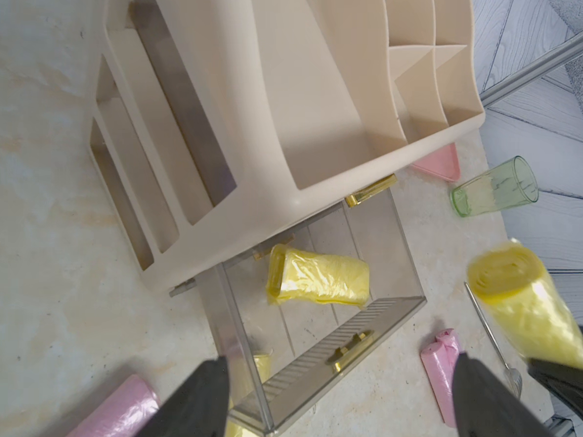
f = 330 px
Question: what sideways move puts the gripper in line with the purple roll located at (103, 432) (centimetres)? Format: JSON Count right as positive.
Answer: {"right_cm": -16.5}

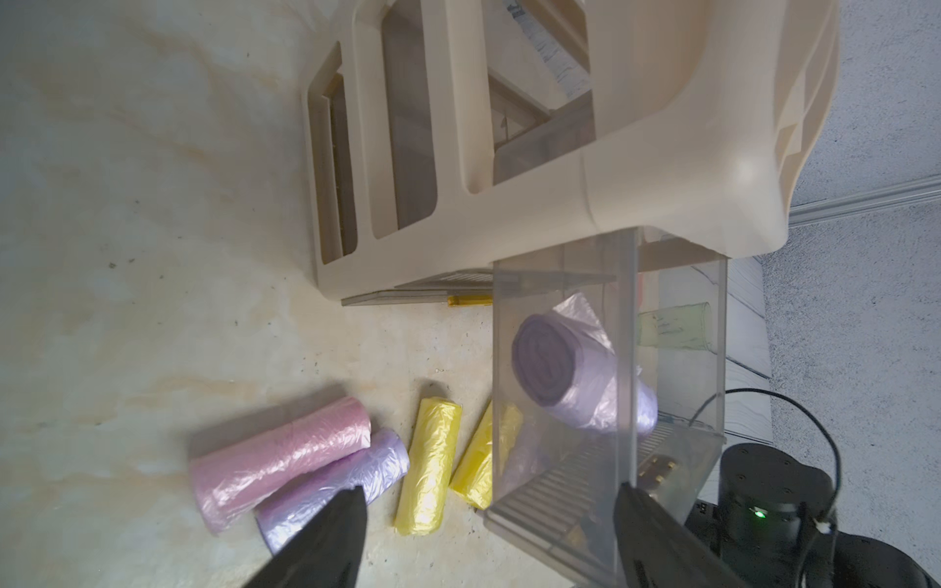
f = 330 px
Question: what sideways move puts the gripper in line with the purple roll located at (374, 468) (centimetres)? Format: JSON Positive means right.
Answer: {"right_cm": -7.8}

